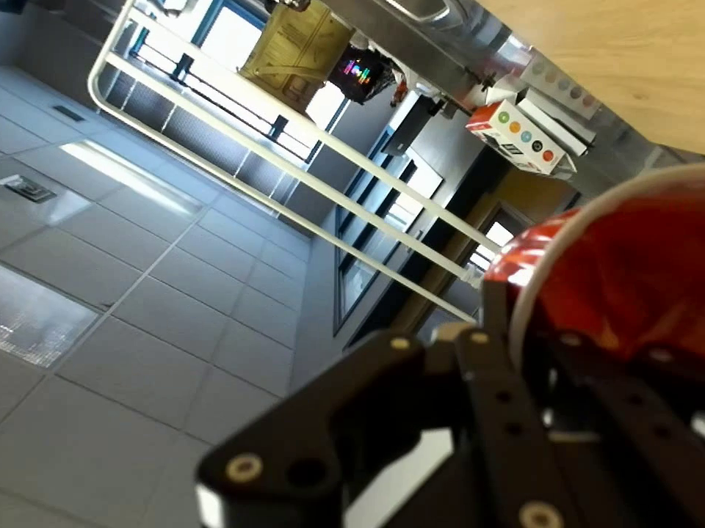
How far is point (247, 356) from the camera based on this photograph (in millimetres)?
3395

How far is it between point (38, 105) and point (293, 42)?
14.851 ft

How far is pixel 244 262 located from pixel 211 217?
2.028 ft

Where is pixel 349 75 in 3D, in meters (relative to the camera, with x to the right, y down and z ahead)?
(-0.016, -1.180, 3.371)

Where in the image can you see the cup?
(529, 246)

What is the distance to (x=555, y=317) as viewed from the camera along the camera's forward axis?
158mm

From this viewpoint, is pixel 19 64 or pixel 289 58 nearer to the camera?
pixel 289 58

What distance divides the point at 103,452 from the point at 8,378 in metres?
0.524

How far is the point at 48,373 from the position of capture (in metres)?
2.543

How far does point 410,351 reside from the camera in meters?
0.118

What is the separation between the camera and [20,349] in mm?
2583

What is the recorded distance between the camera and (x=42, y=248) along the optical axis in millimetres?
3252

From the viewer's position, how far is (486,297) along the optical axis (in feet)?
0.488

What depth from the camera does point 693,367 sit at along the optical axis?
0.110 meters

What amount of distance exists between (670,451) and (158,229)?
426.8 centimetres

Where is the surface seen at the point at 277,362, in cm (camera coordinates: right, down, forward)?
(-47.1, 63.3, 349.8)

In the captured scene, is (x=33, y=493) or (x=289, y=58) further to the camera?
(x=33, y=493)

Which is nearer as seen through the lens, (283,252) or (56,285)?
(56,285)
